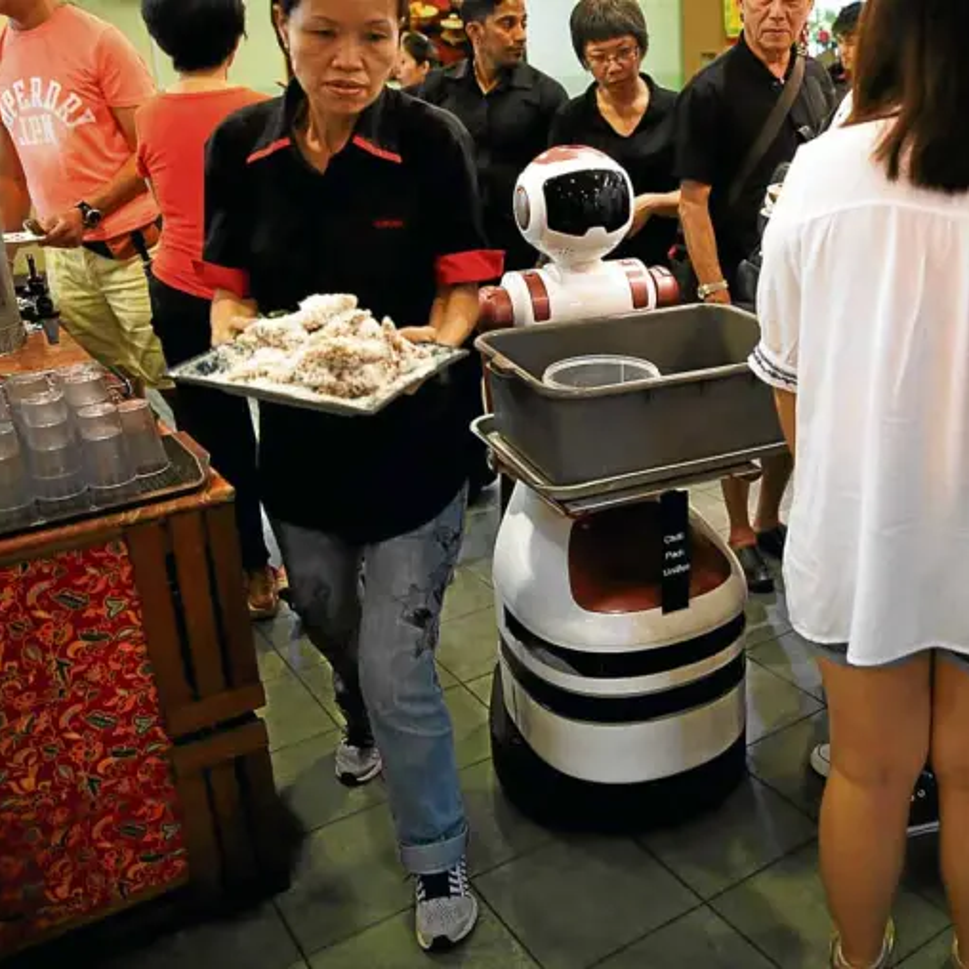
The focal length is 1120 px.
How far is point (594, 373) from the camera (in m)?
2.062
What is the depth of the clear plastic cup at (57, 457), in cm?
171.2
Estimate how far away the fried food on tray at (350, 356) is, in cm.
165.6
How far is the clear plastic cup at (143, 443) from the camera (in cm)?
181.0
